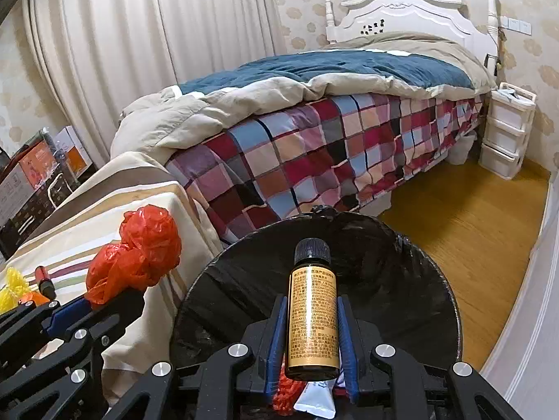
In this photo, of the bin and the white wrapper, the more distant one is the bin.
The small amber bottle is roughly 22 mm across.
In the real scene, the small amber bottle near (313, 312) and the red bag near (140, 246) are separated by 94 mm, point to point.
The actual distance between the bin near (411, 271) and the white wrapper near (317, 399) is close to 163 mm.
